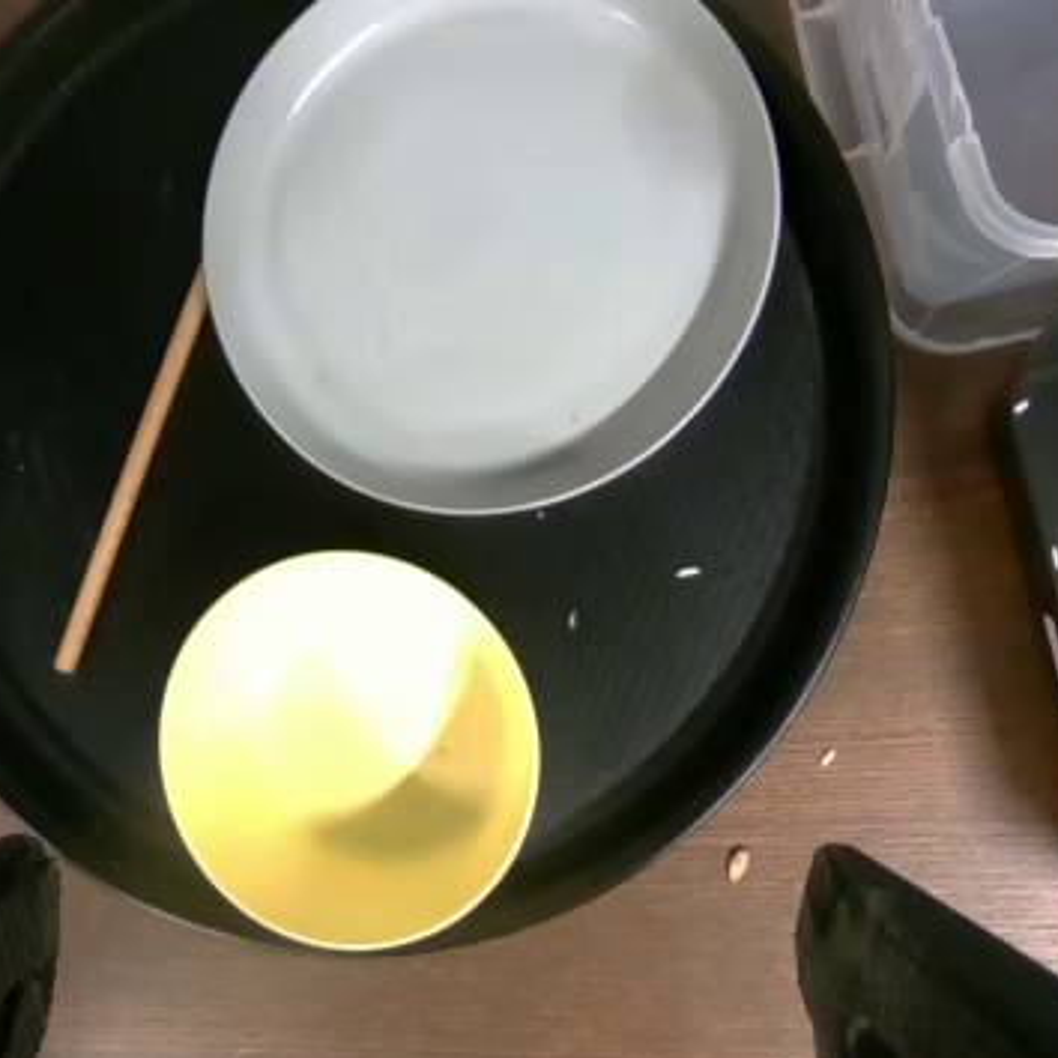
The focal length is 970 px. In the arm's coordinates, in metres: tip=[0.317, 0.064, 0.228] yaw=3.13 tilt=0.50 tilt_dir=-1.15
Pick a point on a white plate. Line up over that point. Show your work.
White plate: pixel (494, 204)
Going straight down, the gripper lands at: (581, 658)
Gap right in the image ≈ -0.029 m
Gap up in the image ≈ 0.152 m
Image right, in the arm's axes = (cos(yaw), sin(yaw)) = (cos(3.13), sin(3.13)) = (-1.000, 0.012)
Image up, in the arm's axes = (-sin(yaw), cos(yaw)) = (-0.012, -1.000)
Move = gap right × image right + gap up × image up = -0.029 × (-1.000, 0.012) + 0.152 × (-0.012, -1.000) = (0.027, -0.152) m
Goal = tip + move = (0.317, 0.064) + (0.027, -0.152) = (0.344, -0.088) m
Distance to move = √(0.027² + (-0.152)²) = 0.154 m
Already lined up (within 0.02 m)? 0.154 ≥ 0.02, so no
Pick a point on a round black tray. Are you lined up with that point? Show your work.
Round black tray: pixel (43, 240)
Going straight down, the gripper lands at: (581, 658)
Gap right in the image ≈ -0.203 m
Gap up in the image ≈ 0.152 m
Image right, in the arm's axes = (cos(yaw), sin(yaw)) = (cos(3.13), sin(3.13)) = (-1.000, 0.012)
Image up, in the arm's axes = (-sin(yaw), cos(yaw)) = (-0.012, -1.000)
Move = gap right × image right + gap up × image up = -0.203 × (-1.000, 0.012) + 0.152 × (-0.012, -1.000) = (0.201, -0.154) m
Goal = tip + move = (0.317, 0.064) + (0.201, -0.154) = (0.518, -0.090) m
Distance to move = √(0.201² + (-0.154)²) = 0.253 m
Lined up (within 0.02 m)? 0.253 ≥ 0.02, so no
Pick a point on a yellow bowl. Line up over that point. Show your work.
Yellow bowl: pixel (348, 736)
Going straight down, the gripper lands at: (581, 658)
Gap right in the image ≈ -0.078 m
Gap up in the image ≈ -0.028 m
Image right, in the arm's axes = (cos(yaw), sin(yaw)) = (cos(3.13), sin(3.13)) = (-1.000, 0.012)
Image up, in the arm's axes = (-sin(yaw), cos(yaw)) = (-0.012, -1.000)
Move = gap right × image right + gap up × image up = -0.078 × (-1.000, 0.012) + (-0.028) × (-0.012, -1.000) = (0.078, 0.027) m
Goal = tip + move = (0.317, 0.064) + (0.078, 0.027) = (0.395, 0.091) m
Distance to move = √(0.078² + 0.027²) = 0.083 m
Already lined up (within 0.02 m)? 0.083 ≥ 0.02, so no
